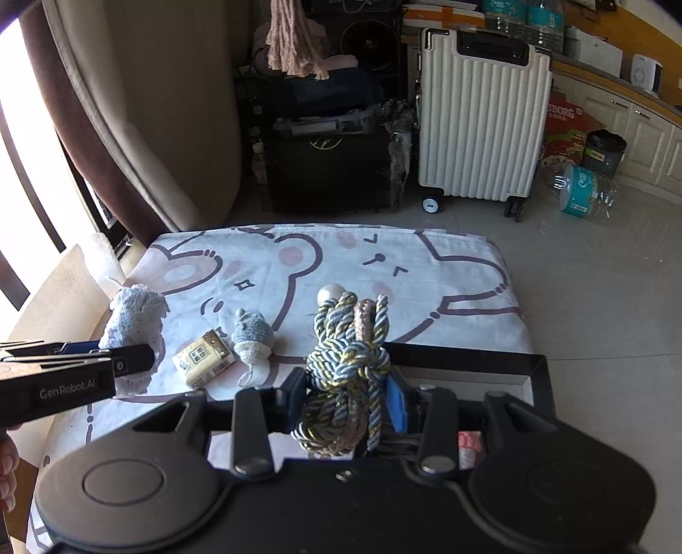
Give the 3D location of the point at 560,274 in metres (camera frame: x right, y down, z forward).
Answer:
(0.564, -0.058, 0.706)

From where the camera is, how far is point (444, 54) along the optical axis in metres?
0.570

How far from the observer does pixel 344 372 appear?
0.399 feet

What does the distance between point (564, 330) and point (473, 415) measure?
68.3cm

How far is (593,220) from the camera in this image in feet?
2.738

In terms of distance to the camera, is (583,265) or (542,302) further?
(583,265)

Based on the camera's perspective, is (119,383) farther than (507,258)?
No

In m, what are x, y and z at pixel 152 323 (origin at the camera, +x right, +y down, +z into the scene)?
(-0.132, 0.018, 0.186)

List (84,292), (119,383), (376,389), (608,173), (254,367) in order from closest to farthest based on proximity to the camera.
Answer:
(376,389)
(119,383)
(254,367)
(84,292)
(608,173)

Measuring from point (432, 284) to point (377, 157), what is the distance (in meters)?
0.458

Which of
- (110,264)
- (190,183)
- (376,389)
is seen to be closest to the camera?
(376,389)

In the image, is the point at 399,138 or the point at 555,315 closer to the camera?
the point at 555,315

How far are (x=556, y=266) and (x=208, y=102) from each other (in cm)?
103.1

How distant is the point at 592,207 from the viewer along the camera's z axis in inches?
31.65

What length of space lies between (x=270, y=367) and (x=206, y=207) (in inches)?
20.38

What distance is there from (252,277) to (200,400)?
448 millimetres

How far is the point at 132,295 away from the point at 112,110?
438 mm

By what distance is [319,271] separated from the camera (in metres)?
0.508

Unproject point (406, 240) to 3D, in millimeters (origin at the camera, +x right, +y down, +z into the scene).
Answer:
(101, -95, 536)

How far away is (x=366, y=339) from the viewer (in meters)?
0.136

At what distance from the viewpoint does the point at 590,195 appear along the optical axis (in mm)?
770

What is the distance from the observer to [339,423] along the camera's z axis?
0.387 ft

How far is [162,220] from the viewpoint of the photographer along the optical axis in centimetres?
58.8
